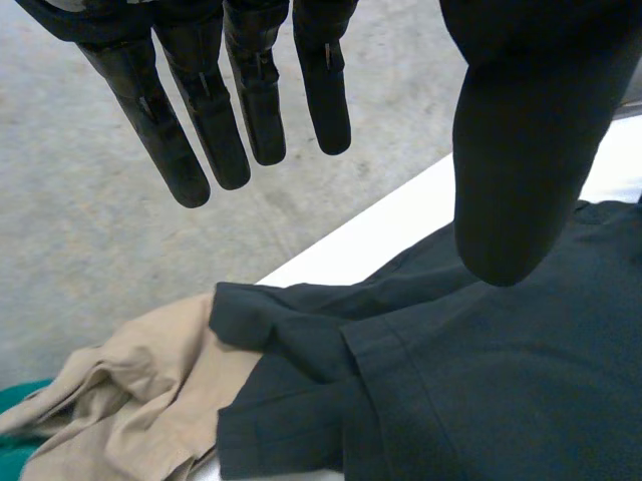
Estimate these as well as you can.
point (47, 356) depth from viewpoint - 55.9 centimetres
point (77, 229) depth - 56.0 centimetres
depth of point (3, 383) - 53.9 centimetres
